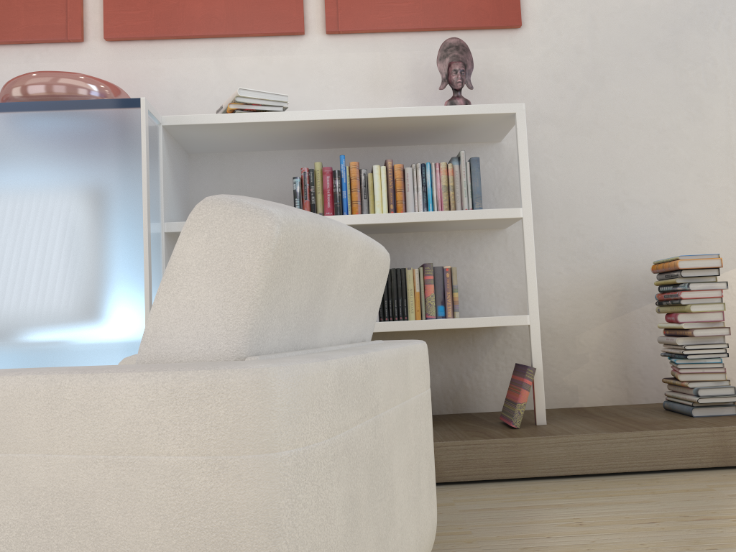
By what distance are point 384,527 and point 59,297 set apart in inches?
73.0

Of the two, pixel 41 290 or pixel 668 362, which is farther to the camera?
pixel 668 362

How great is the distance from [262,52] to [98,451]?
2765mm

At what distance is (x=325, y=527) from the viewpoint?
871 mm

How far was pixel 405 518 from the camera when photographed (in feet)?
4.02

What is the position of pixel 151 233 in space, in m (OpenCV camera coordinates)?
(-0.87, -0.17, 2.54)

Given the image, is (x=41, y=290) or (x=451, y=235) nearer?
(x=41, y=290)

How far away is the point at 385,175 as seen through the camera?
2821mm

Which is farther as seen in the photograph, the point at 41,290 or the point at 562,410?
the point at 562,410

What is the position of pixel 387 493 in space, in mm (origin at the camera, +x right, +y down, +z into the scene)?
(34, 383, 1124)

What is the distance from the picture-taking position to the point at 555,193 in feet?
10.6

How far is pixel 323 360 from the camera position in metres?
0.91

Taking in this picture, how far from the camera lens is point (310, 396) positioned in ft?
2.85

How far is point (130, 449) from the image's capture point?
2.76ft

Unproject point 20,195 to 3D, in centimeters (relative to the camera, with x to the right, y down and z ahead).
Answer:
(-135, -31, 248)

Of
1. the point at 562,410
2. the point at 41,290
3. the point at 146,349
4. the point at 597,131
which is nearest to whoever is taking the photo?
the point at 146,349

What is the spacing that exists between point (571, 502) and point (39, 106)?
2457mm

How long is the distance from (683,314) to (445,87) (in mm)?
1574

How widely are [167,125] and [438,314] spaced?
1426mm

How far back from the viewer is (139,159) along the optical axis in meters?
2.50

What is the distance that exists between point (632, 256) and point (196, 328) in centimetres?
277

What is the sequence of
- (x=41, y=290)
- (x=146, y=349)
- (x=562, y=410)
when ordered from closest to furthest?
(x=146, y=349) → (x=41, y=290) → (x=562, y=410)

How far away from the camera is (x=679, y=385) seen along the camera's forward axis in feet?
9.27
